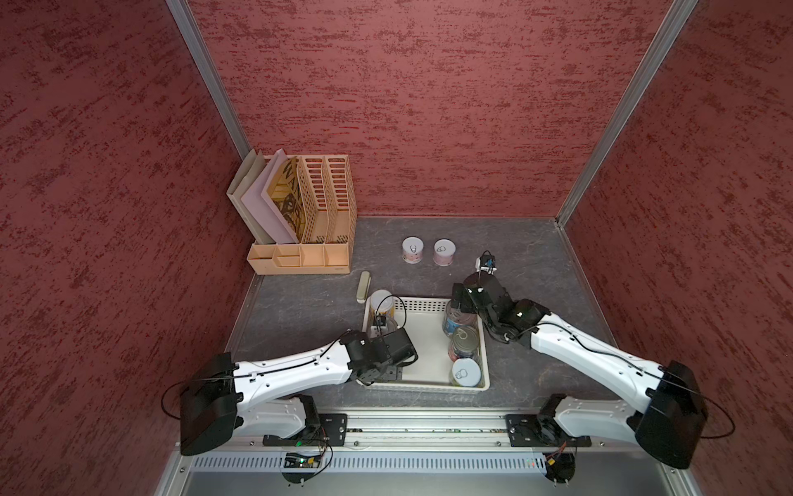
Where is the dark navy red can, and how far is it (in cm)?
(465, 343), 80.1 cm
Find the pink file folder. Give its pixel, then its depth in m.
(256, 196), 0.903 m
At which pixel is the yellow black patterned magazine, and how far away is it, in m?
(286, 189), 1.015 m
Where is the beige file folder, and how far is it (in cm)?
(258, 234), 99.1 cm
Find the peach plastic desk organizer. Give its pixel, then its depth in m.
(299, 213), 1.080 m
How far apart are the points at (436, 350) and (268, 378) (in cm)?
54.4
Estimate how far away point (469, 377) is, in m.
0.782
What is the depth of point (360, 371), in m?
0.540
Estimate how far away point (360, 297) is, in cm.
96.8
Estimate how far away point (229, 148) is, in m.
0.951
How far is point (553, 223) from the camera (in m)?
1.242
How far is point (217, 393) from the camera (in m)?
0.464
